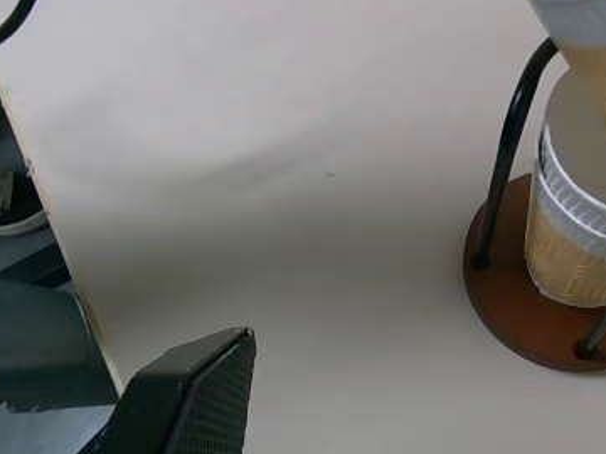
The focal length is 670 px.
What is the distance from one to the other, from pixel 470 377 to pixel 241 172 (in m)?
0.167

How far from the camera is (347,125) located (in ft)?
1.254

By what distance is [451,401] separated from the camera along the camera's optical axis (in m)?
0.304

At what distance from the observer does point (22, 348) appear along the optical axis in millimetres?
464

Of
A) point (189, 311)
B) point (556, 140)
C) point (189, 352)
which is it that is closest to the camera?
point (189, 352)

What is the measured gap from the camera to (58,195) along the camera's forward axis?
0.388 meters

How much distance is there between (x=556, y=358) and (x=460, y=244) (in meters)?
0.076

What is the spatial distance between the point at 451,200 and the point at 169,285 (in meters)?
0.154

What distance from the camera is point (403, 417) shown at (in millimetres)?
304

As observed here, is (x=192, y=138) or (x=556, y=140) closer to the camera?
(x=556, y=140)

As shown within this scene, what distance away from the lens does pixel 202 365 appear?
0.272ft

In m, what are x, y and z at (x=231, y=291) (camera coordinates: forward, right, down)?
(0.346, -0.036, 0.033)

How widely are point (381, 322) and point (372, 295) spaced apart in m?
0.015

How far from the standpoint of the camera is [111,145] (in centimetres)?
39.6

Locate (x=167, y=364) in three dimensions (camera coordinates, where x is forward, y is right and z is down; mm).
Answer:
(85, -17, 17)

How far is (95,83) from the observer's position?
16.47 inches

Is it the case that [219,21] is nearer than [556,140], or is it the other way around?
[556,140]

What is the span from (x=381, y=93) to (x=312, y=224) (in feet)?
0.303

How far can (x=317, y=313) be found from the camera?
334 millimetres

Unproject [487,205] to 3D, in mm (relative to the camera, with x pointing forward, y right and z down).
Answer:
(277, 78, -9)

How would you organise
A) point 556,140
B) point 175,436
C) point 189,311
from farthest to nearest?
1. point 189,311
2. point 556,140
3. point 175,436

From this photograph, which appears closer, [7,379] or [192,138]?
[192,138]

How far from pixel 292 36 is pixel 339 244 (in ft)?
0.473
